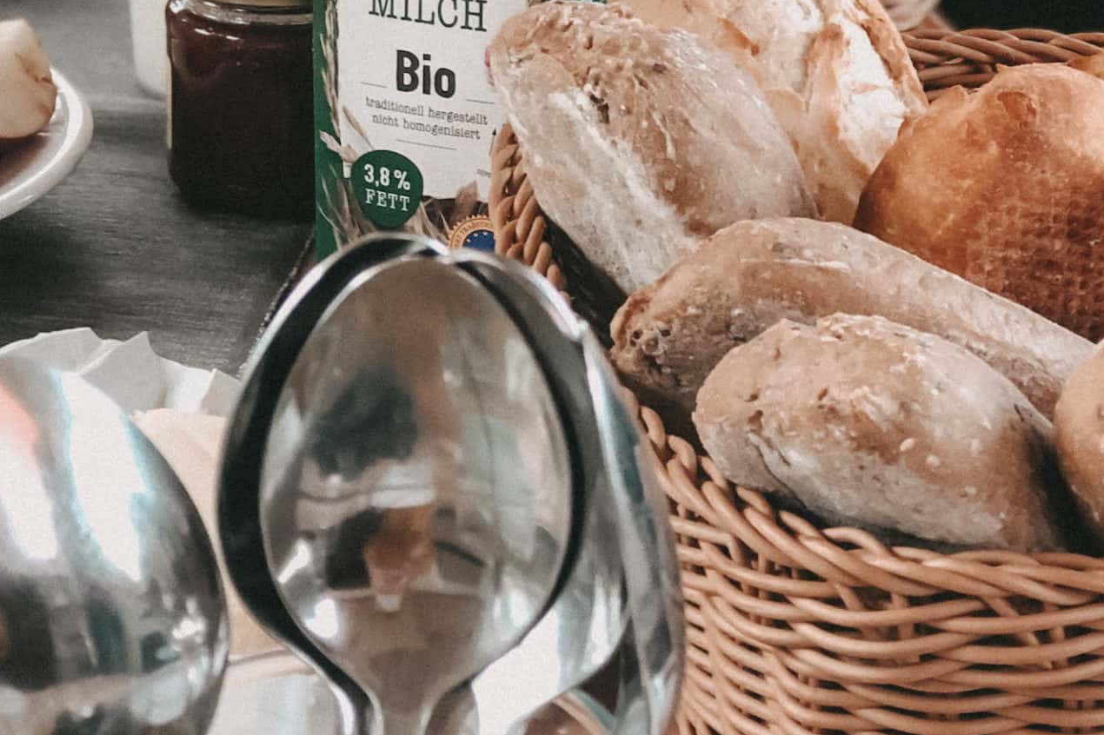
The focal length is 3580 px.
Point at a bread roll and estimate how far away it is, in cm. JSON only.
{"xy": [808, 292], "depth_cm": 75.7}
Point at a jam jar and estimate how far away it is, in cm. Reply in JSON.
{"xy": [242, 65], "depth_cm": 102.0}
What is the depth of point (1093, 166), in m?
0.794
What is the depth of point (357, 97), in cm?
92.8
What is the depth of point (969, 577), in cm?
71.3
